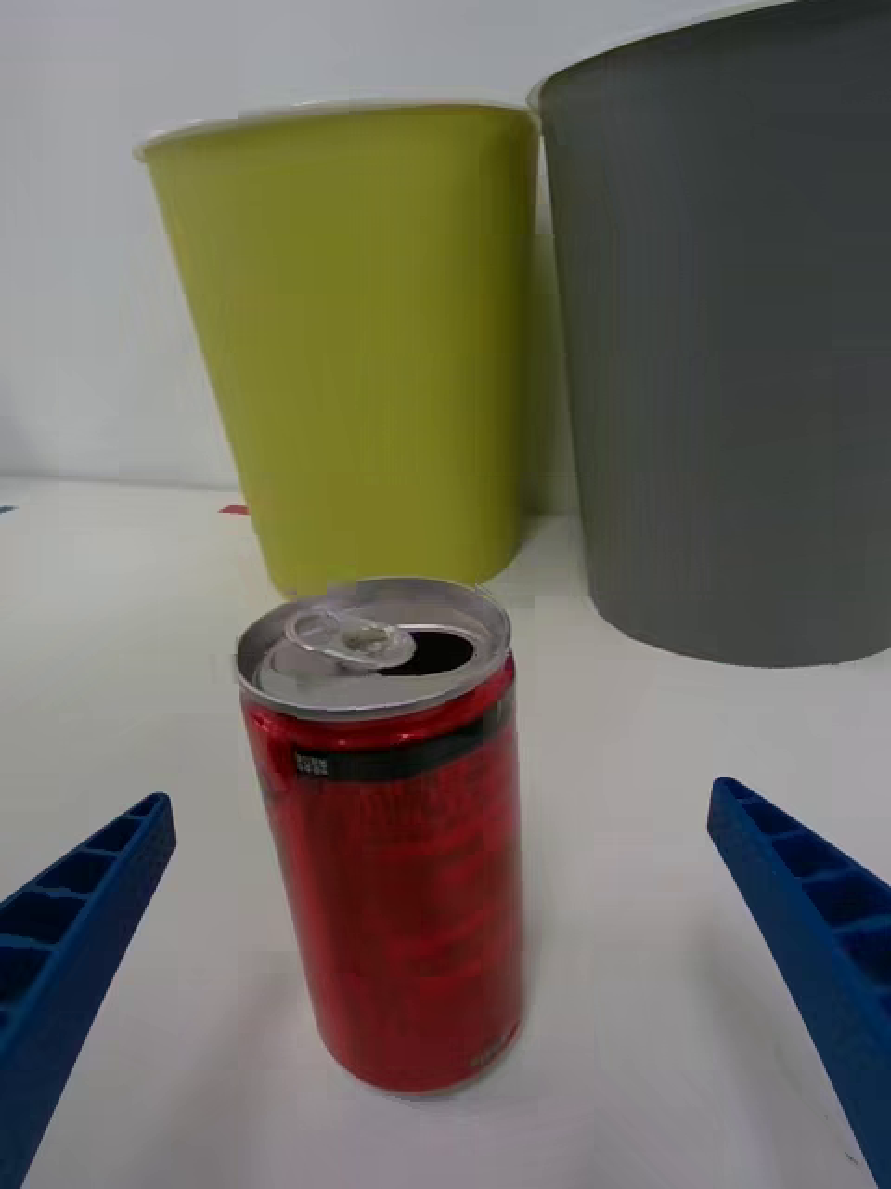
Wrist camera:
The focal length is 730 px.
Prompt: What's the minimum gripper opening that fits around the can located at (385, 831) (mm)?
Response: 48 millimetres.

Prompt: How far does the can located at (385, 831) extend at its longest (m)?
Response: 0.112 metres.

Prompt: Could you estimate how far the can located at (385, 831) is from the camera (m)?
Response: 0.127 metres.

